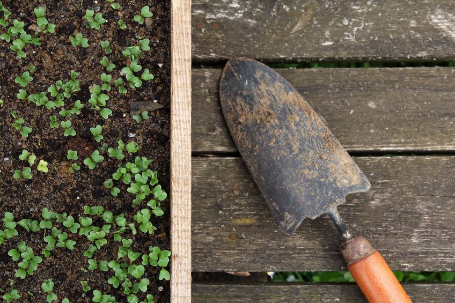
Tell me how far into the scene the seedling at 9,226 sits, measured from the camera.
50.5 cm.

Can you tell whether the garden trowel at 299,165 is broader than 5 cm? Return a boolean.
True

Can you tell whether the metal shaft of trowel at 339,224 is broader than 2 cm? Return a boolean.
False

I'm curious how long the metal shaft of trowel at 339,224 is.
3.1 cm.

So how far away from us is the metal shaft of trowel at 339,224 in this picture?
55.7 cm.

